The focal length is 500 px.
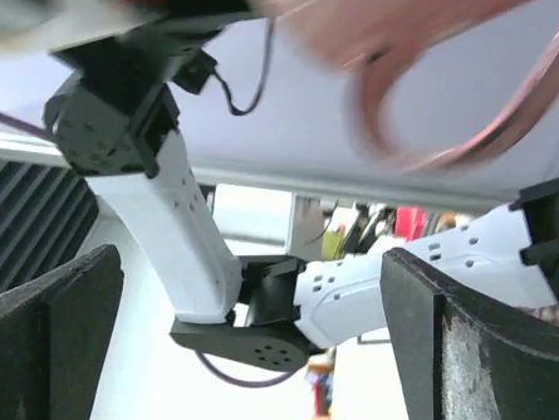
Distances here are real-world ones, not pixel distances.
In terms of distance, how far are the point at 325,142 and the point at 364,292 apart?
35.6cm

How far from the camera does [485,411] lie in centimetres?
7.8

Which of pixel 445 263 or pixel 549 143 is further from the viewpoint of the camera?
pixel 549 143

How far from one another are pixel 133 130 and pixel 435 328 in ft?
0.811

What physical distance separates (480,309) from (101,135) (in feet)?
0.877

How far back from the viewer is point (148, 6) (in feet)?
0.568

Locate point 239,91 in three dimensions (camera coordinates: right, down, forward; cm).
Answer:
(-5.4, -15.9, 65.5)

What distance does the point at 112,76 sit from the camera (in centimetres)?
28.5

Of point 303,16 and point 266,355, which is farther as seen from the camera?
point 266,355

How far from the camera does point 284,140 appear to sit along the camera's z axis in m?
0.701

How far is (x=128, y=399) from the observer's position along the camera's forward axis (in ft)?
9.862

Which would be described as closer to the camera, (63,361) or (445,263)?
(63,361)

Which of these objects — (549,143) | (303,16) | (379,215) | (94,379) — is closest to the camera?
(94,379)

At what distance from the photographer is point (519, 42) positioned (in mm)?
544

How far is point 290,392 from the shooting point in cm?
305.4

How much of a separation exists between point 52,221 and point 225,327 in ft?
10.186

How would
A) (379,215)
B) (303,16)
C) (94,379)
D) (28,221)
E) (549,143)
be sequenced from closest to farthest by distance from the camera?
(94,379) → (303,16) → (549,143) → (379,215) → (28,221)

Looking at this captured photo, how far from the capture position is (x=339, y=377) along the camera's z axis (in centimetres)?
277.7

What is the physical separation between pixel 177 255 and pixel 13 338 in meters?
0.296

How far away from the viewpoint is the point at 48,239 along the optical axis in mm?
3145

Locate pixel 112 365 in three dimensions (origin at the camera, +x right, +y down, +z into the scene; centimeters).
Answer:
(-105.5, 97.7, 311.6)

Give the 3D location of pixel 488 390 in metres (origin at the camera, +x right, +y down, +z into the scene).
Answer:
(0.032, 0.027, 0.076)
